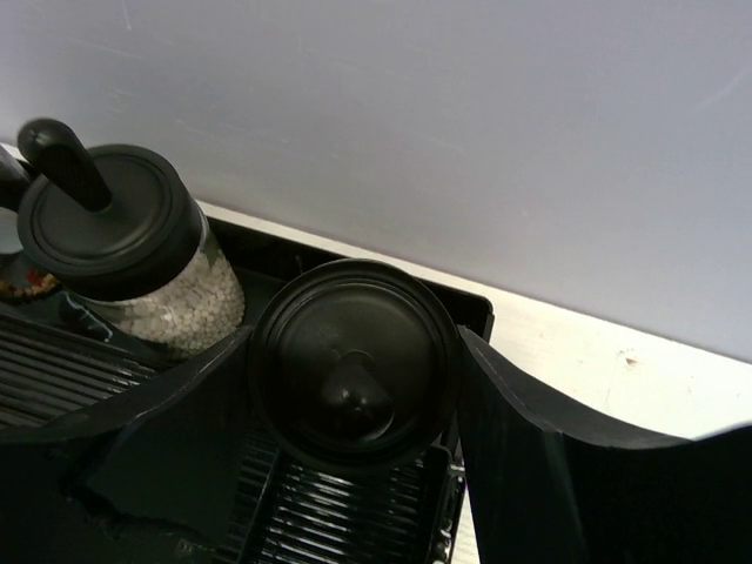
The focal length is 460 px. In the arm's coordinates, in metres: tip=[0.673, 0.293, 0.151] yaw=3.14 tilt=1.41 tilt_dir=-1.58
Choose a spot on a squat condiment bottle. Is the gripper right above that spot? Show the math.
Squat condiment bottle: pixel (353, 364)
Spot straight below the gripper: (356, 340)
Error right in the picture ≈ 0.000 m
Error up in the picture ≈ -0.018 m
Picture right, in the arm's axes = (cos(yaw), sin(yaw)) = (cos(3.14), sin(3.14)) = (-1.000, 0.002)
Picture up, in the arm's axes = (-sin(yaw), cos(yaw)) = (-0.002, -1.000)
Move = error right × picture right + error up × picture up = 0.000 × (-1.000, 0.002) + (-0.018) × (-0.002, -1.000) = (0.000, 0.018) m
New position = tip + move = (0.673, 0.293) + (0.000, 0.018) = (0.673, 0.311) m
Distance to move = √(0.000² + 0.018²) = 0.018 m
Lined up (within 0.02 m)? 0.018 < 0.02, so yes
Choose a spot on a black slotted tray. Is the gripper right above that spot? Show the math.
Black slotted tray: pixel (341, 523)
Spot straight below the gripper: (356, 340)
Error right in the picture ≈ -0.007 m
Error up in the picture ≈ -0.049 m
Picture right, in the arm's axes = (cos(yaw), sin(yaw)) = (cos(3.14), sin(3.14)) = (-1.000, 0.002)
Picture up, in the arm's axes = (-sin(yaw), cos(yaw)) = (-0.002, -1.000)
Move = error right × picture right + error up × picture up = -0.007 × (-1.000, 0.002) + (-0.049) × (-0.002, -1.000) = (0.007, 0.049) m
New position = tip + move = (0.673, 0.293) + (0.007, 0.049) = (0.680, 0.342) m
Distance to move = √(0.007² + 0.049²) = 0.049 m
Lined up (within 0.02 m)? 0.049 ≥ 0.02, so no
